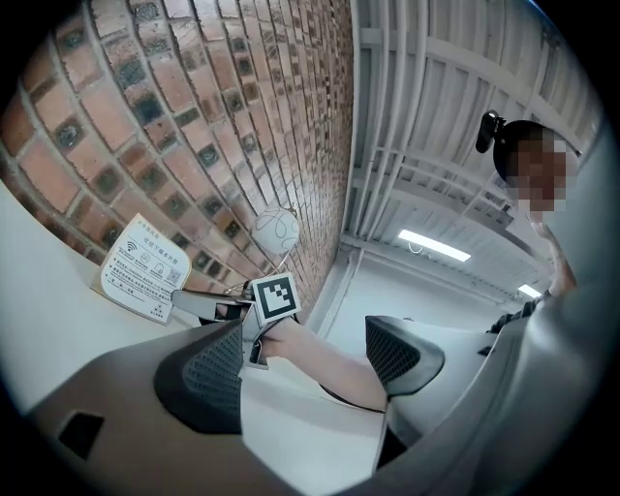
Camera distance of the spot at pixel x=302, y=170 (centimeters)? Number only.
63.3

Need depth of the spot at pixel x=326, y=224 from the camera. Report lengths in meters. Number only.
1.405

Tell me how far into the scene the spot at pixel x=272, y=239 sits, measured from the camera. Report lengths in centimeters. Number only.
36.7

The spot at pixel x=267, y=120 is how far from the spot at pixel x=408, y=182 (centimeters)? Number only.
213.8

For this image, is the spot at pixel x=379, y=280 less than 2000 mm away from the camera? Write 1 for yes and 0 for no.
0

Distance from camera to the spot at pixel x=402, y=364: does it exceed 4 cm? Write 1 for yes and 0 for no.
1

